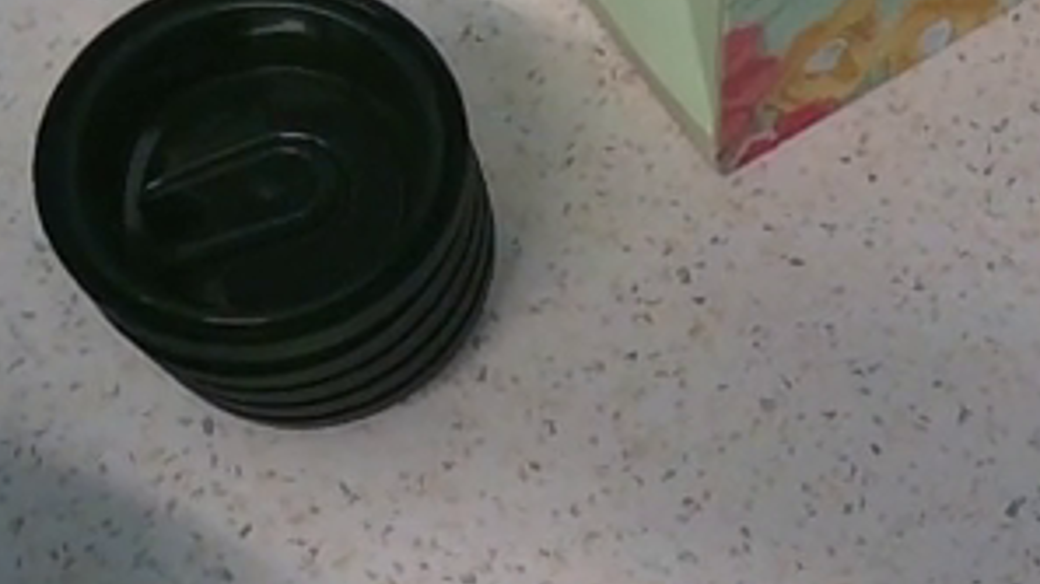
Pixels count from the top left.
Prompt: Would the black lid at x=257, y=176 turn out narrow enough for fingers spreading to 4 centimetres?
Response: no

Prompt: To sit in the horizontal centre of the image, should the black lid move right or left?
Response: right

